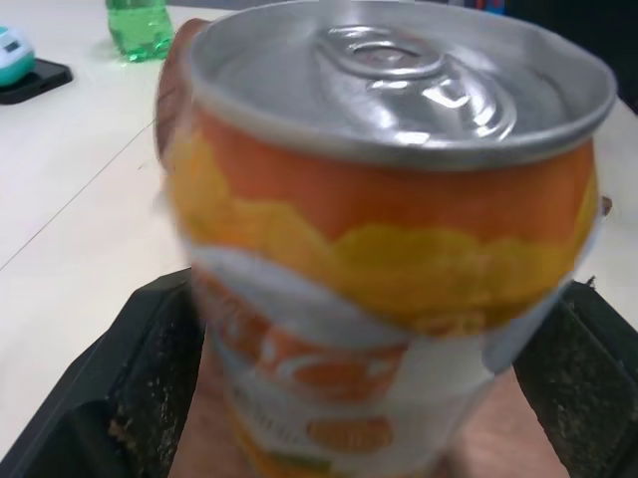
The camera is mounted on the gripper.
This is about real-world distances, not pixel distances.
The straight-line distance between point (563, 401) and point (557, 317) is 0.015 m.
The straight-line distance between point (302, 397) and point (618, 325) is 0.054 m.
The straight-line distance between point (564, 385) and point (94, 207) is 0.243 m.
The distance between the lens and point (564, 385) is 0.069 m.
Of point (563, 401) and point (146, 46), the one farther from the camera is point (146, 46).
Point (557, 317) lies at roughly 0.071 m from the camera.
